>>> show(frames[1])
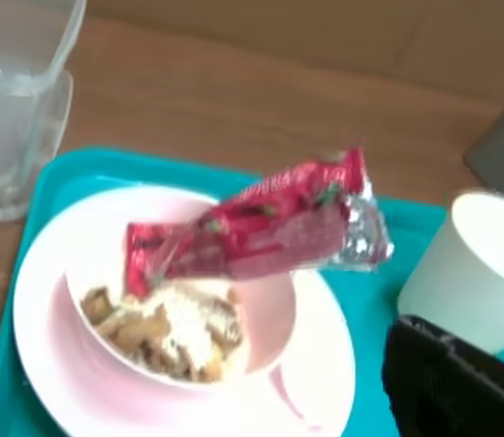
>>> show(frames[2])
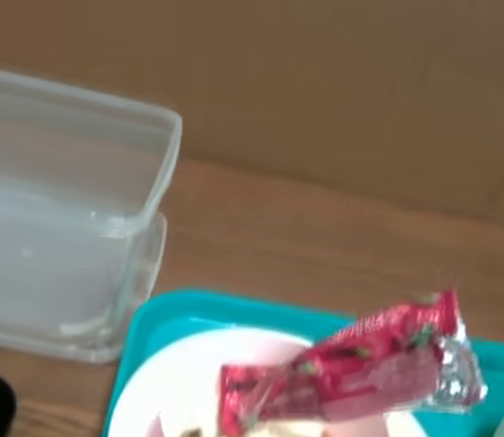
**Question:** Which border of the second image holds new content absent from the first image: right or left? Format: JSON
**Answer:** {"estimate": "left"}

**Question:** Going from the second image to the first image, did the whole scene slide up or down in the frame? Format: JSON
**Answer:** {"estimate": "up"}

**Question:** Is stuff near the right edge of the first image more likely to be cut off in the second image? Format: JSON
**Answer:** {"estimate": "yes"}

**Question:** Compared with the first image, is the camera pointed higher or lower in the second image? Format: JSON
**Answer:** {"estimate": "higher"}

